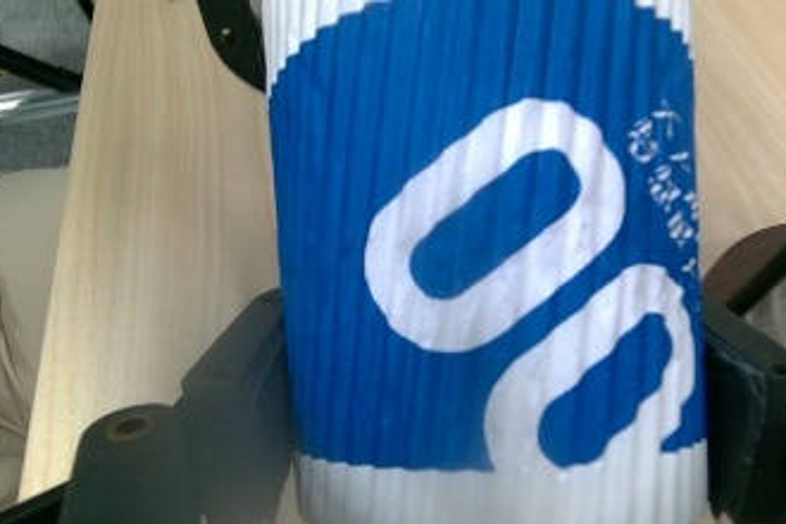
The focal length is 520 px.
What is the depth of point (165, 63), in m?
0.25
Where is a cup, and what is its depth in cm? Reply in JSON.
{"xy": [482, 120], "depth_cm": 5.6}
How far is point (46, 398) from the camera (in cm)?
16.4
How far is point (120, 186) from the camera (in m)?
0.21
